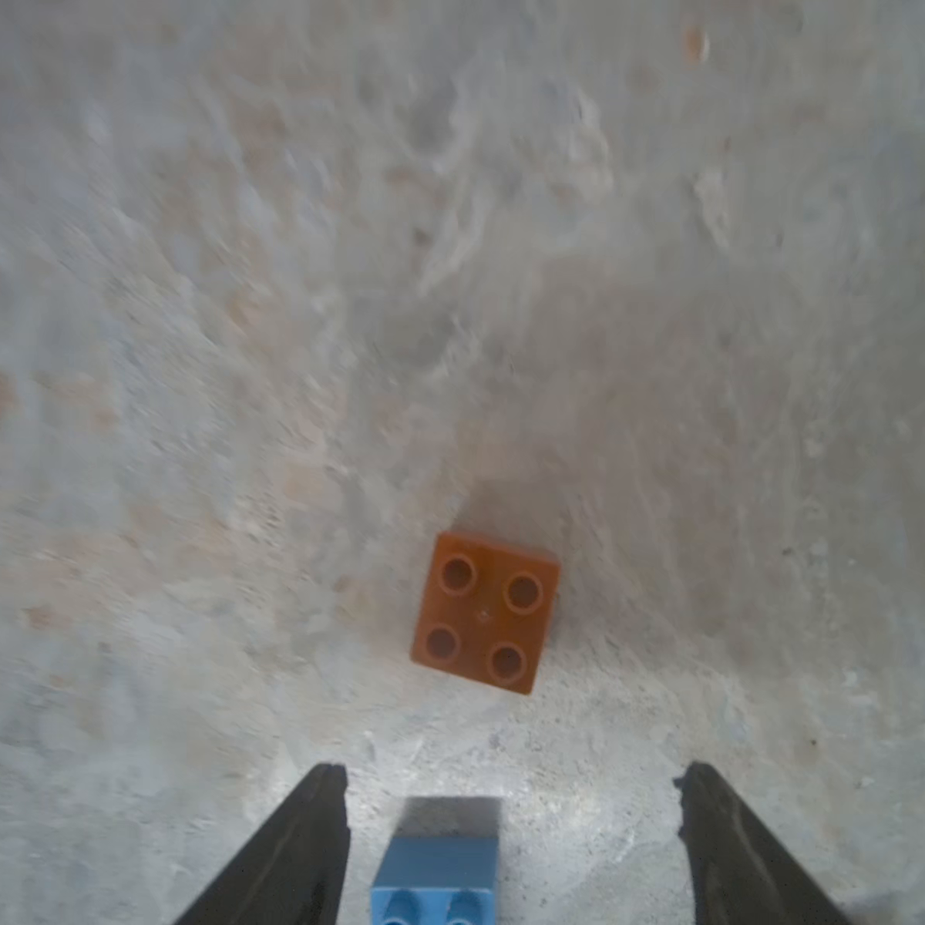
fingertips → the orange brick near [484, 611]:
0.042 m
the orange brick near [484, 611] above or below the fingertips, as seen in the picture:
above
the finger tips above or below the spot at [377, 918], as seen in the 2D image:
above
